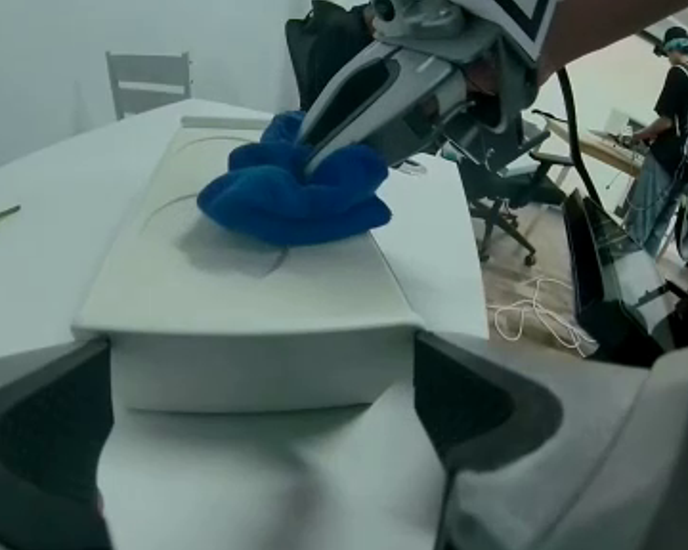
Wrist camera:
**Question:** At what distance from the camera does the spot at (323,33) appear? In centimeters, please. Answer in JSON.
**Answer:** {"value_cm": 87.4}

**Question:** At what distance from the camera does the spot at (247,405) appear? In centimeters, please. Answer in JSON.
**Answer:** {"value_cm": 14.7}

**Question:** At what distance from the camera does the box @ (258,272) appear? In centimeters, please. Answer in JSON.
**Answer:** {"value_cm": 12.4}

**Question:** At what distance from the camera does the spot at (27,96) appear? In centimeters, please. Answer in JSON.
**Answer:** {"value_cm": 45.1}

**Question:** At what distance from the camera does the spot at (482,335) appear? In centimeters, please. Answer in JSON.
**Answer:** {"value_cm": 24.0}

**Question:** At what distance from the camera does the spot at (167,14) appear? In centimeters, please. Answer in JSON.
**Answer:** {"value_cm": 79.8}

